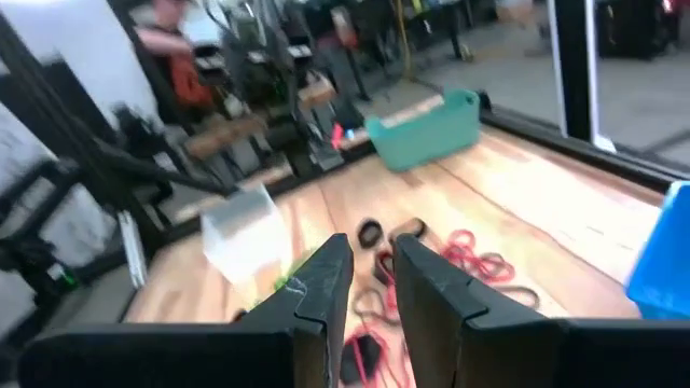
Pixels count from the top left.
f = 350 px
Prompt: Tell me which way, left or right, the TCP should go for the blue basket at (660, 279).
A) left
B) right
Response: B

Prompt: what is distance of the blue basket at (660, 279) to the camera
A) 116.6 cm
B) 13.0 cm
C) 27.1 cm
D) 56.2 cm
Response: C

